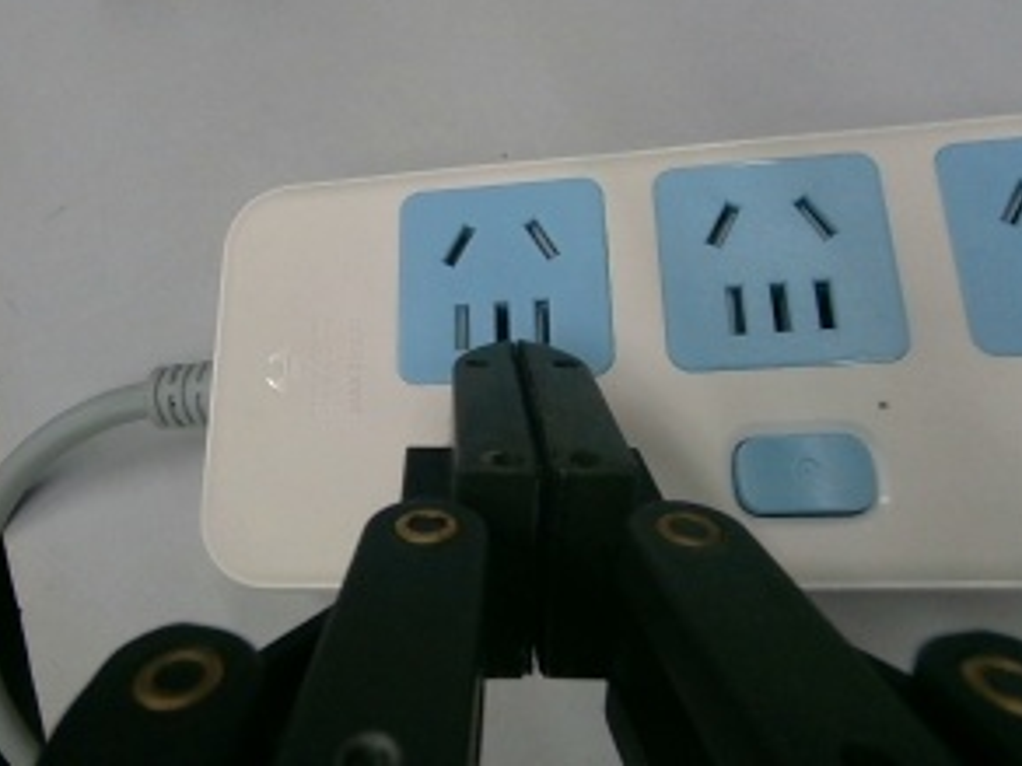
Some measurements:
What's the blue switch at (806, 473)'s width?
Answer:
0.4 in, roughly.
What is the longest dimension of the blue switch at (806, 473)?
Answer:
around 0.7 in
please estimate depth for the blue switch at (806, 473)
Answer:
Around 4.2 in.
